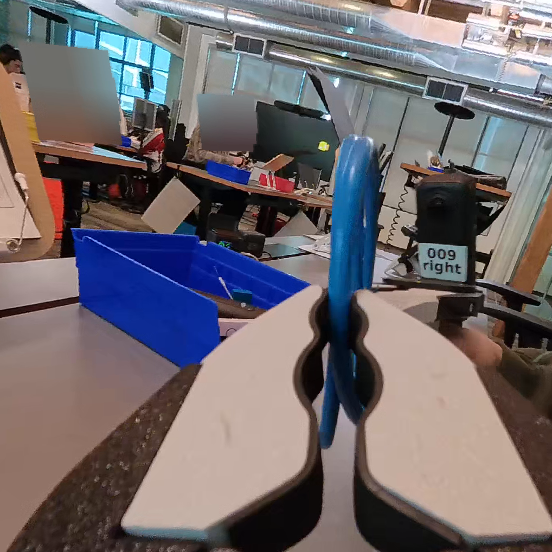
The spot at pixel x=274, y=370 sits 3.6 in from the camera.
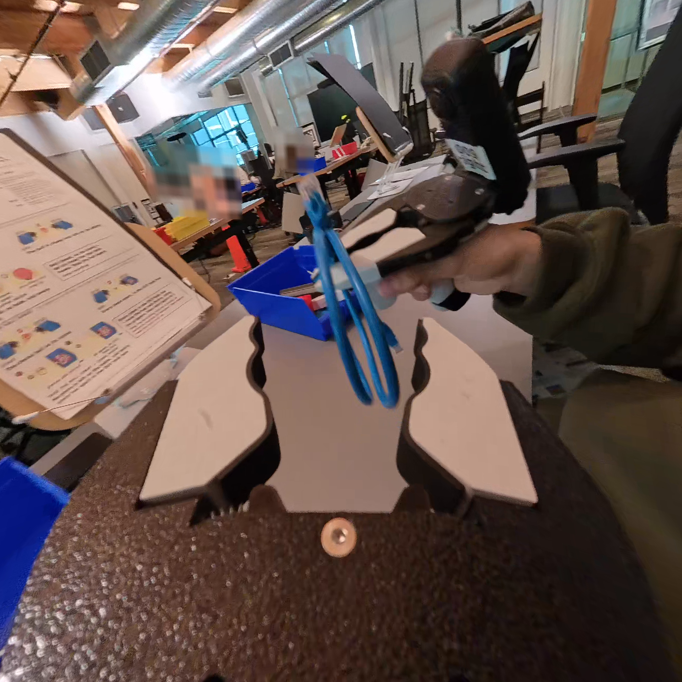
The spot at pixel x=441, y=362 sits 3.8 in from the camera.
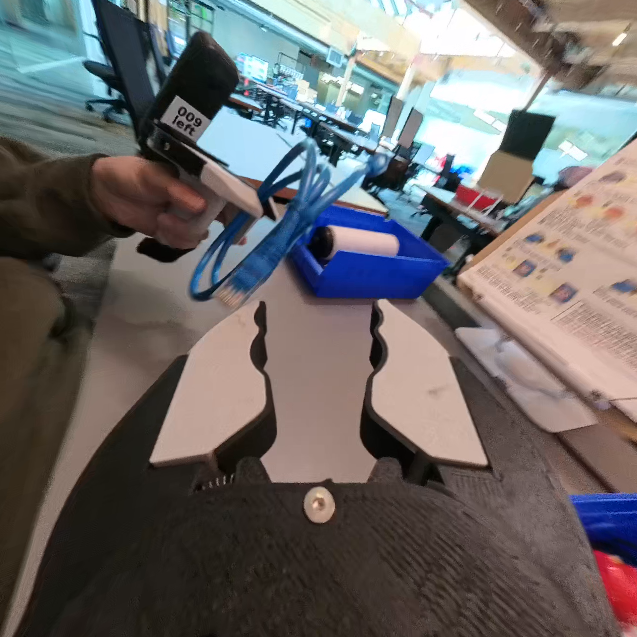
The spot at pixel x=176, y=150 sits 8.3 in from the camera.
